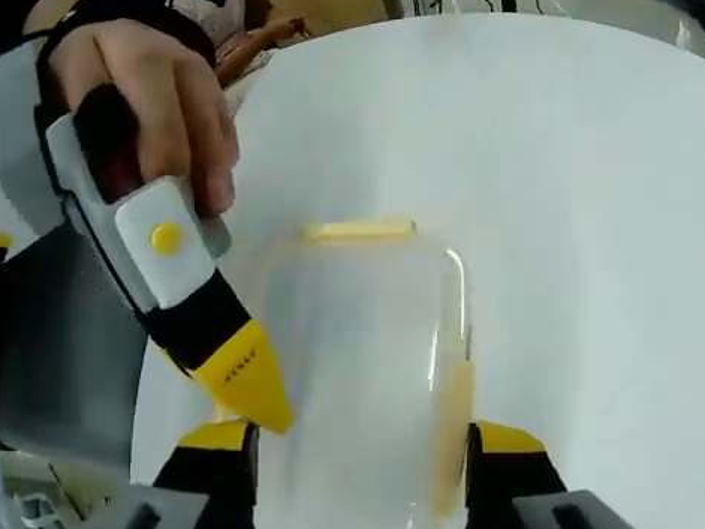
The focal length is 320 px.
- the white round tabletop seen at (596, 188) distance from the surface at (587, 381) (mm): 142
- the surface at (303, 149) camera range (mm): 303
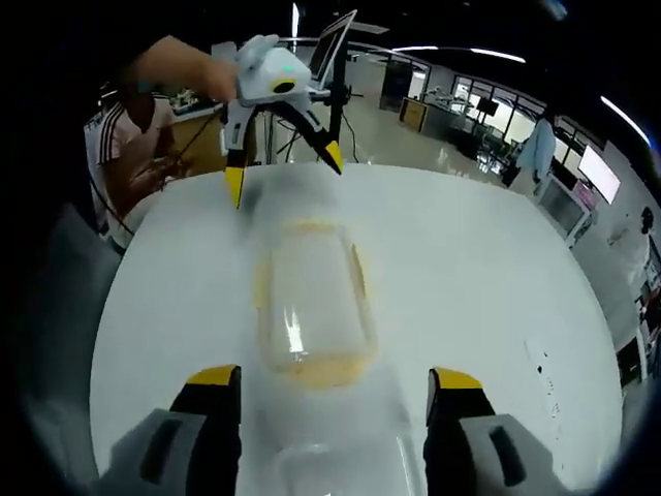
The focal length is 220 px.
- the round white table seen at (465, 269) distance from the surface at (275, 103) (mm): 341
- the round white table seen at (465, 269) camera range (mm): 273
